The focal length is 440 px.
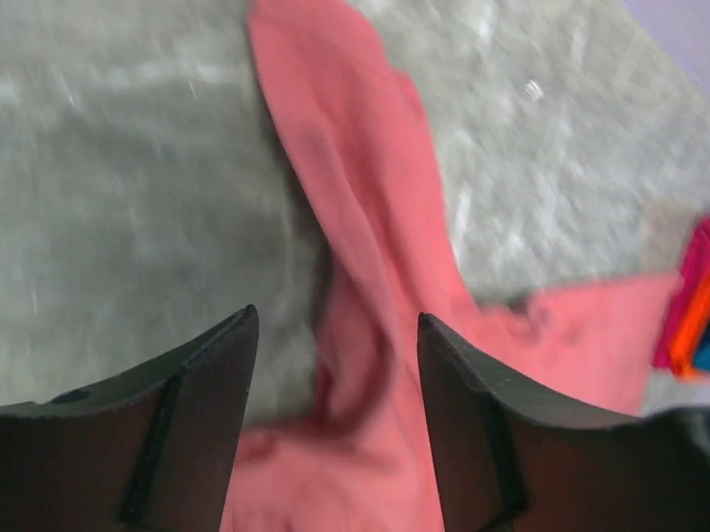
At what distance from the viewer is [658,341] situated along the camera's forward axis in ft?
1.739

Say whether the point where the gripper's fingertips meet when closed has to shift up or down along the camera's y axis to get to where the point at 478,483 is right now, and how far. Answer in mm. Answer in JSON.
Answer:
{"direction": "down", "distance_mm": 20}

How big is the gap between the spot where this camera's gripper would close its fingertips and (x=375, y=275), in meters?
0.072

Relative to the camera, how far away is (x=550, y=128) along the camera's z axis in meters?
0.316

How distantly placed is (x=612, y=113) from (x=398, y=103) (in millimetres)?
245

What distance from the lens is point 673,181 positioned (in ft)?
1.495

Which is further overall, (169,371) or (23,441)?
(169,371)

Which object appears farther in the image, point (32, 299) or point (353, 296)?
point (353, 296)

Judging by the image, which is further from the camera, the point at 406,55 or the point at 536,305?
the point at 536,305

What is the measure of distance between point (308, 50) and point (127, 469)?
0.180 meters

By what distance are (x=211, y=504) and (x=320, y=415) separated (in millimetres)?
146

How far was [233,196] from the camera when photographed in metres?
0.198

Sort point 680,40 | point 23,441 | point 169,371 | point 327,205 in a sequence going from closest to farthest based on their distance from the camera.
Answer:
point 23,441 → point 169,371 → point 327,205 → point 680,40

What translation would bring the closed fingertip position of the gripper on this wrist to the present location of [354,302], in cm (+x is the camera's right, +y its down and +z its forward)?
(0.6, -0.1, 7.5)

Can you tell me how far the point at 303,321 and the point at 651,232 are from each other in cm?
41.3

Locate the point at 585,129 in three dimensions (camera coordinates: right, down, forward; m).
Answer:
(0.184, -0.111, 0.341)

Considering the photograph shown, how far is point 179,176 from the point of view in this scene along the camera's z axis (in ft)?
0.599

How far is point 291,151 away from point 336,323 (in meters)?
0.091

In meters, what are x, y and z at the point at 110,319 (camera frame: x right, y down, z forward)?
(-0.102, 0.021, 0.180)

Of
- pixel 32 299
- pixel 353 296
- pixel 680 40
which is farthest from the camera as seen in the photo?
pixel 680 40

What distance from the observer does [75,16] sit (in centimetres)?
15.1

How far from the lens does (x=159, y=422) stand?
0.249ft

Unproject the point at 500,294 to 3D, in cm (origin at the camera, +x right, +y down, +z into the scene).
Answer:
(11.2, 1.9, 32.9)

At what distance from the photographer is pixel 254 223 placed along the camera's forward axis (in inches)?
8.13

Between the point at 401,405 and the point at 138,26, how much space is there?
227mm

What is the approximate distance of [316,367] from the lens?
0.247m

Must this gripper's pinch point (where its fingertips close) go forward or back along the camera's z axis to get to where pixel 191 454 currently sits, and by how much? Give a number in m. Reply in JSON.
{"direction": "back", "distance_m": 0.058}
